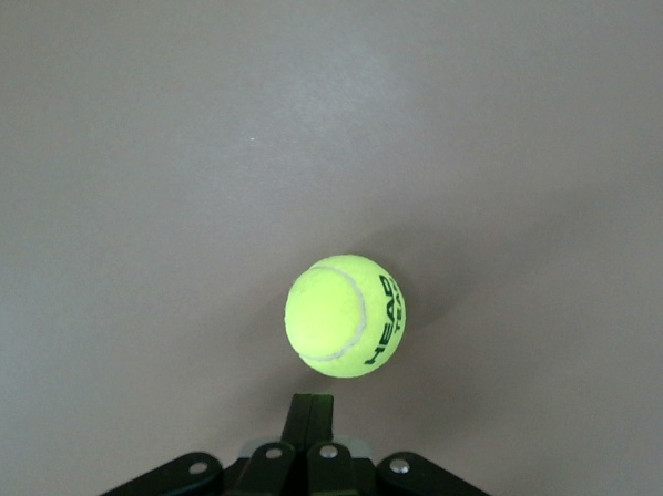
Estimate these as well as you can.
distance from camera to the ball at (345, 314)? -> 8.4 inches
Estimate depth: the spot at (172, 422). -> 10.9 inches
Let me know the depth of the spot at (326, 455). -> 4.5 inches
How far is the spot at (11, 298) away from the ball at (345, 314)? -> 8.4 inches
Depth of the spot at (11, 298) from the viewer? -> 10.6 inches
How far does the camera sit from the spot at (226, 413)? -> 10.8 inches
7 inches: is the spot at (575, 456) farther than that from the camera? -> yes
